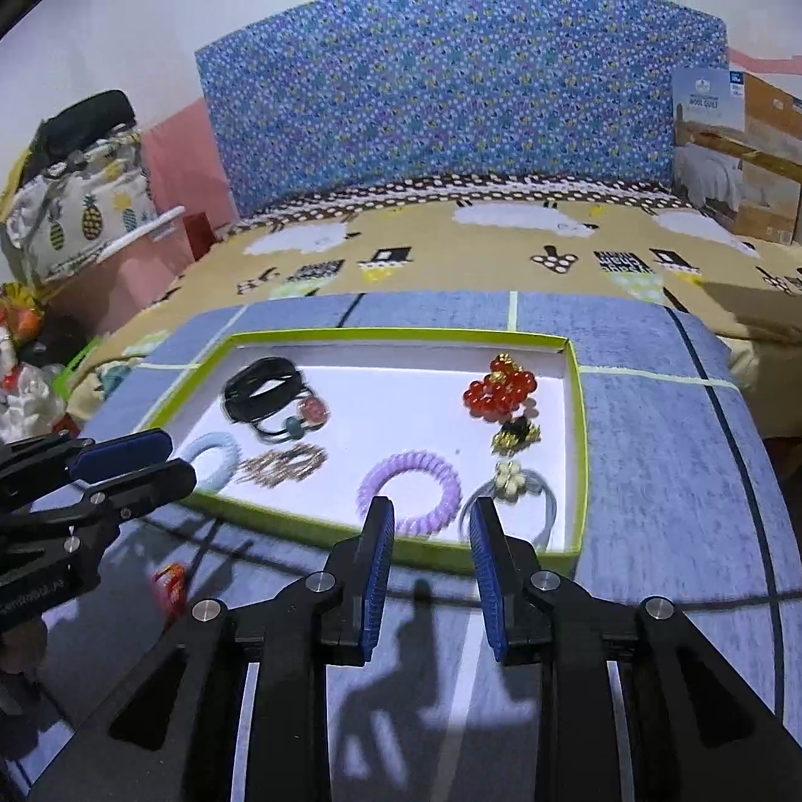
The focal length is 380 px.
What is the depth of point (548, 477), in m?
0.196
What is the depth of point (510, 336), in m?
0.244
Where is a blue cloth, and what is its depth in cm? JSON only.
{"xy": [371, 115], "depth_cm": 98.0}
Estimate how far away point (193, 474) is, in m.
0.145
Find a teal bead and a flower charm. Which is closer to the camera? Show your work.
Teal bead: pixel (293, 424), depth ≈ 23.3 cm
Flower charm: pixel (509, 480), depth ≈ 18.6 cm
Compare the depths: 18.6 < 23.3
Answer: flower charm
